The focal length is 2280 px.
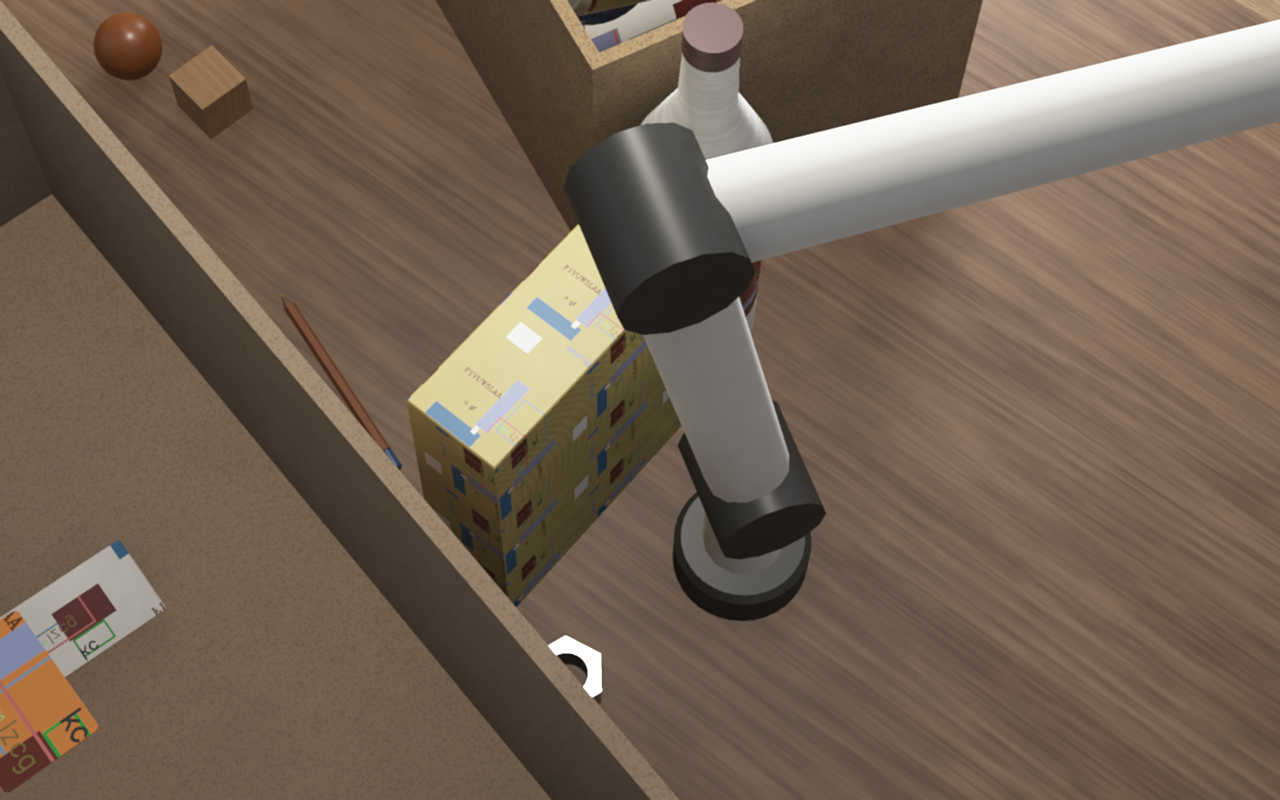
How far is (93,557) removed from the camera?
1258 millimetres

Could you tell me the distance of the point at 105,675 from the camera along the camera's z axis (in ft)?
4.209

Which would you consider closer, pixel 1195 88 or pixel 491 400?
pixel 1195 88

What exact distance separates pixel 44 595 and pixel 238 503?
132 millimetres

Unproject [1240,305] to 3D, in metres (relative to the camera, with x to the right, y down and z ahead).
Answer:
(0.369, -0.058, 1.400)

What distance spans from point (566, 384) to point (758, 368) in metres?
0.115

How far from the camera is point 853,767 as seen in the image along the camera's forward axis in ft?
4.163

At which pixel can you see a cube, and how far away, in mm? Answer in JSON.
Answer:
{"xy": [211, 92], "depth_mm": 1417}

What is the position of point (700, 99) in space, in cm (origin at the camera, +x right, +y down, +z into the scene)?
(3.1, -15.2, 115.2)

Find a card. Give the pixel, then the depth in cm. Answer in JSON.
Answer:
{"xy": [34, 706], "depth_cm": 112.3}

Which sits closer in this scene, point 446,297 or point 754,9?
point 754,9

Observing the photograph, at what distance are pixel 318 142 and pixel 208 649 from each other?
34.3 cm

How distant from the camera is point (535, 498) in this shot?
1.207 m

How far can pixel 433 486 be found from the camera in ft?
3.993

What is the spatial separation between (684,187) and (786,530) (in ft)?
1.113

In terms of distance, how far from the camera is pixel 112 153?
3.869ft

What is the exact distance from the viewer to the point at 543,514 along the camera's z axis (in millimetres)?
1237

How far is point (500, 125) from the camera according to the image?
1449 millimetres

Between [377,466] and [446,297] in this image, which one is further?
[446,297]
